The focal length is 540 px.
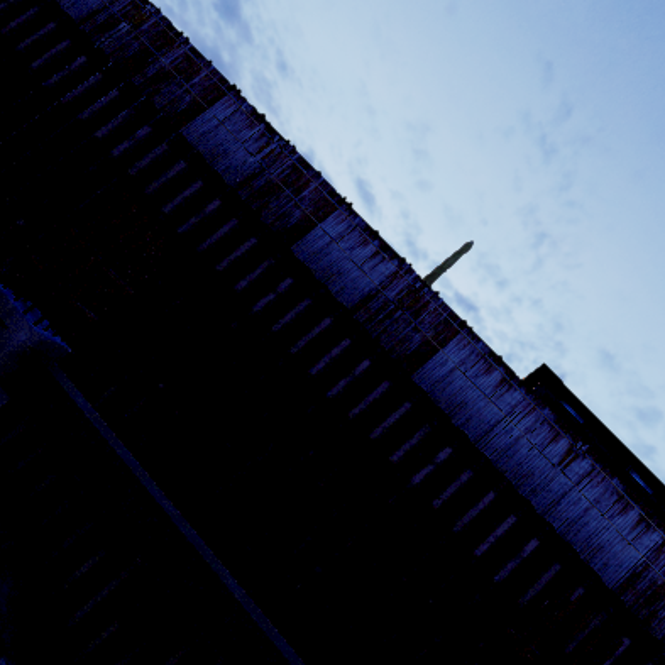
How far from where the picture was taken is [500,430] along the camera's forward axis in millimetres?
11219

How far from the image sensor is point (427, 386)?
11.6m

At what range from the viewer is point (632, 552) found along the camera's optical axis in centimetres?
1035

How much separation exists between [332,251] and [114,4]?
853 cm

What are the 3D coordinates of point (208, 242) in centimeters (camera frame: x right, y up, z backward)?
(-217, 154, -998)

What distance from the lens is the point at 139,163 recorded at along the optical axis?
1050 centimetres

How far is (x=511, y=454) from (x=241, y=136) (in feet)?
31.5

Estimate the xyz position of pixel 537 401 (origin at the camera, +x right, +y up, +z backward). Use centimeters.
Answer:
(442, -151, -1139)

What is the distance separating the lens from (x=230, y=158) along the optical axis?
13.4 meters

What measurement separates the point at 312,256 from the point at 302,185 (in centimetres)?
179

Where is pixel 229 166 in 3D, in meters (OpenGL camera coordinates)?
(-2.37, 3.78, -13.32)

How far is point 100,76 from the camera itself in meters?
11.1

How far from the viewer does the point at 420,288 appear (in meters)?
12.3

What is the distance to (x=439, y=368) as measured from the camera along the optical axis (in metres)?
11.7

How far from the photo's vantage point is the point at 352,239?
41.6 feet
